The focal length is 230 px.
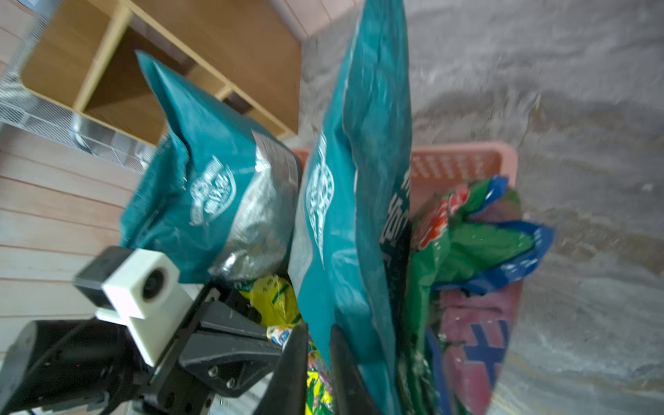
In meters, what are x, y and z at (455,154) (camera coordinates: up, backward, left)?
(0.049, -0.241, -0.142)

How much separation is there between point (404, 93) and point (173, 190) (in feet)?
0.73

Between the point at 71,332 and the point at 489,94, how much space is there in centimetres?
48.4

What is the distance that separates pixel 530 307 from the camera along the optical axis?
0.23 m

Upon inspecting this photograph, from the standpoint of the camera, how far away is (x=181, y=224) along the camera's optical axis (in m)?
0.23

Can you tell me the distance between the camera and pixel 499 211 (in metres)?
0.13

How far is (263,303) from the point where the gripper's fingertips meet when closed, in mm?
178

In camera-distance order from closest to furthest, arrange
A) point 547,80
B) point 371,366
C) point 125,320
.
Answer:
point 371,366 → point 125,320 → point 547,80

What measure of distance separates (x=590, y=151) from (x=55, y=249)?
39.39 inches

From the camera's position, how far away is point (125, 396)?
190mm

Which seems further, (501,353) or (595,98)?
(595,98)

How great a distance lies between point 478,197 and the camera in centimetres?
12.6

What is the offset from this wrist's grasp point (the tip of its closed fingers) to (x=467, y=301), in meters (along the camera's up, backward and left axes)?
(0.010, -0.010, -0.067)

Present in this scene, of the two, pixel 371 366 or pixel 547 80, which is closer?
pixel 371 366

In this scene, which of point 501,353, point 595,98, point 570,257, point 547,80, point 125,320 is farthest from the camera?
point 547,80

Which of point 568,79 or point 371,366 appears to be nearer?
point 371,366

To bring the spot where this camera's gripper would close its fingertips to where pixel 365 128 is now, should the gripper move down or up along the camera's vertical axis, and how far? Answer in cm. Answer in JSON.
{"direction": "up", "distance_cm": 8.0}

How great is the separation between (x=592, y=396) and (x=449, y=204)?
9.03 inches

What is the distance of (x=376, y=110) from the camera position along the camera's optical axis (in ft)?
0.33

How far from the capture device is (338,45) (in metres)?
0.52

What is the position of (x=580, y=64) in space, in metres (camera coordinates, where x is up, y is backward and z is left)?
(0.144, -0.257, -0.290)

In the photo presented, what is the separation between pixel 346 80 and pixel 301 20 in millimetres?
622

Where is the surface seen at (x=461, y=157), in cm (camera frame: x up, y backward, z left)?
(4.6, -24.3, -14.9)

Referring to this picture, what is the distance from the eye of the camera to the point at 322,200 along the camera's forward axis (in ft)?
0.34

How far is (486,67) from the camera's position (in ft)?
1.03

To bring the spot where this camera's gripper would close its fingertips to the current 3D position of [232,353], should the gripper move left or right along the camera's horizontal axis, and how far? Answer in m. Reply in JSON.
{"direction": "left", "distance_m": 0.063}

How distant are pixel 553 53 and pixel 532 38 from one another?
0.04m
